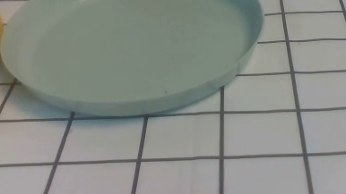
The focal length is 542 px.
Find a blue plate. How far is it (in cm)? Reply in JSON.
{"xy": [126, 39], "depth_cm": 43.3}
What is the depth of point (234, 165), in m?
0.32
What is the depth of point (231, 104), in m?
0.37
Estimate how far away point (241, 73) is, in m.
0.40
